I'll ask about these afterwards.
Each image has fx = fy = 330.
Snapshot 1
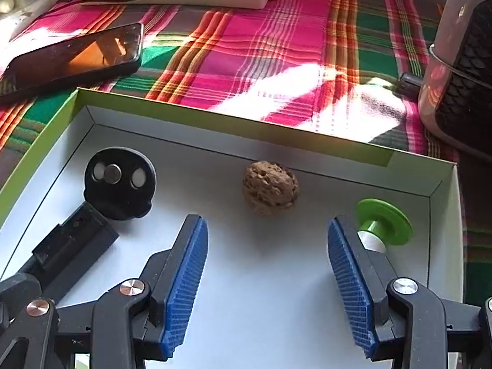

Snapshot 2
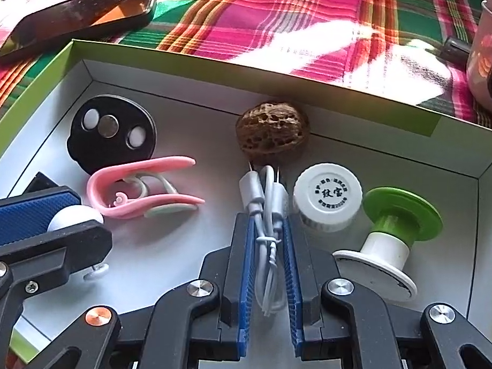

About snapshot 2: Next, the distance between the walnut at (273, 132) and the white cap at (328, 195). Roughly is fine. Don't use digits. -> three centimetres
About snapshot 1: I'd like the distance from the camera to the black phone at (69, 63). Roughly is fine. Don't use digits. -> twenty-six centimetres
